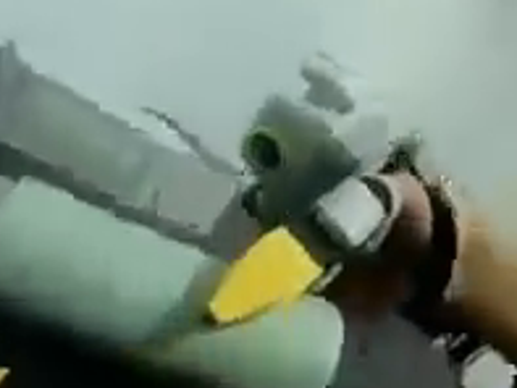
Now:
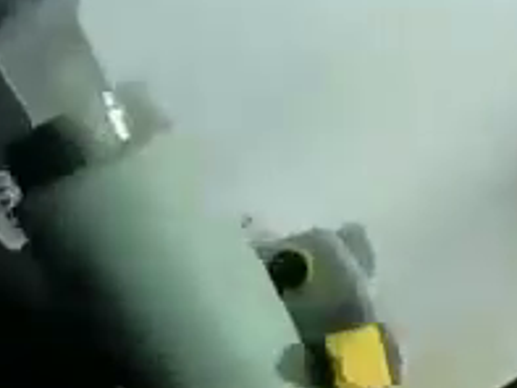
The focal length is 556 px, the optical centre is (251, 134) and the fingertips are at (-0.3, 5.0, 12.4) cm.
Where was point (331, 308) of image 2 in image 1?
[311, 173]
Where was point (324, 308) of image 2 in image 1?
[304, 176]
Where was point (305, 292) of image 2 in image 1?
[284, 168]
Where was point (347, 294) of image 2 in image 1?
[322, 156]
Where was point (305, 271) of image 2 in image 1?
[278, 149]
